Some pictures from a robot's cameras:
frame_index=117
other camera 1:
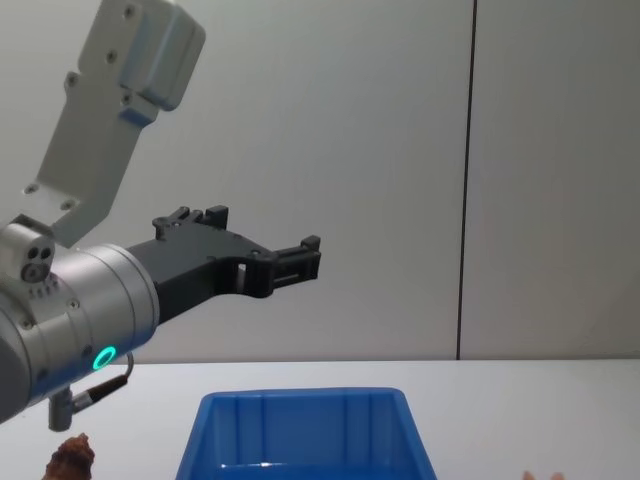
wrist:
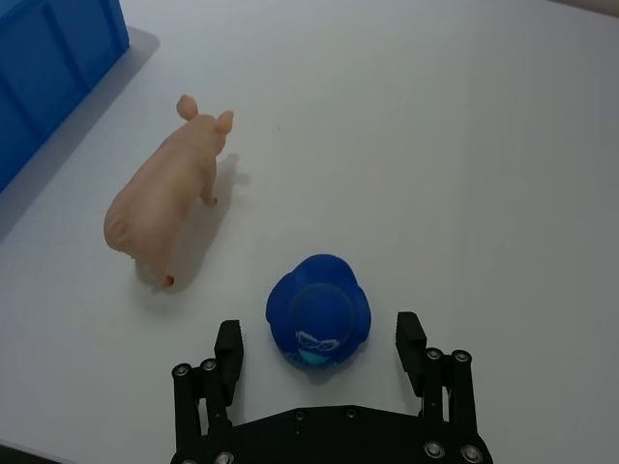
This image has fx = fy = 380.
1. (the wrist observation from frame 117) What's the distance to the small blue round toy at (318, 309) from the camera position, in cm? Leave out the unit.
15.0
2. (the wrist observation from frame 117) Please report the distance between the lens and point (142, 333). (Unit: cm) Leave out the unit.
17.8
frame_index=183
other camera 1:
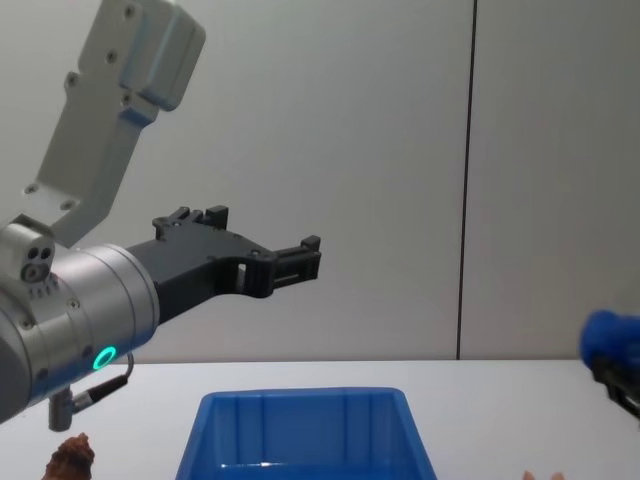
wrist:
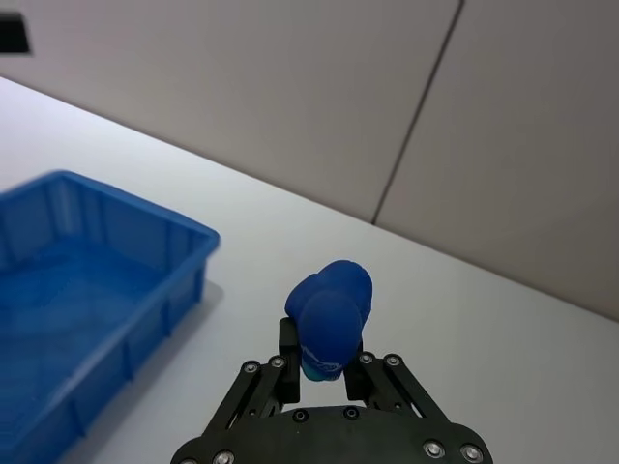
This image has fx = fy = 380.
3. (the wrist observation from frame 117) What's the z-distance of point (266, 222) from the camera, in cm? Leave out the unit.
22.0
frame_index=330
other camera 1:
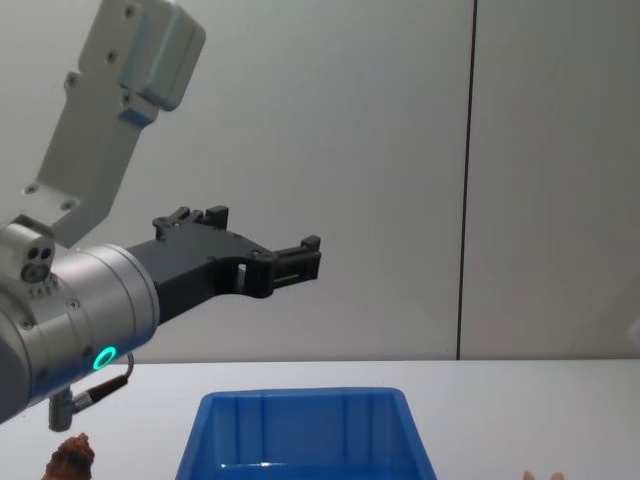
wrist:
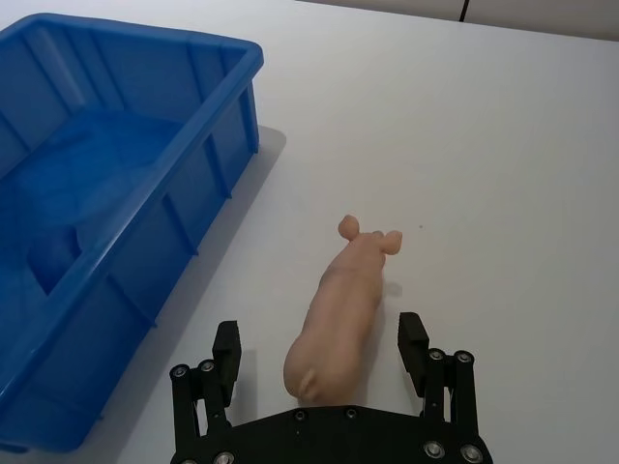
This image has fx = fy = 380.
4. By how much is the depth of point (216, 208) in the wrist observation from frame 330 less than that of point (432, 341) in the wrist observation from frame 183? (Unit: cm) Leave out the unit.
16.2
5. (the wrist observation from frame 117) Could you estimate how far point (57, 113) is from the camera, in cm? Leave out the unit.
23.0
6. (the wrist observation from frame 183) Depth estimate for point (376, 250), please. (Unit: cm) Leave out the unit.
51.5
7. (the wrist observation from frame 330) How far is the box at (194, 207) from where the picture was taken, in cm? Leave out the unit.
21.8
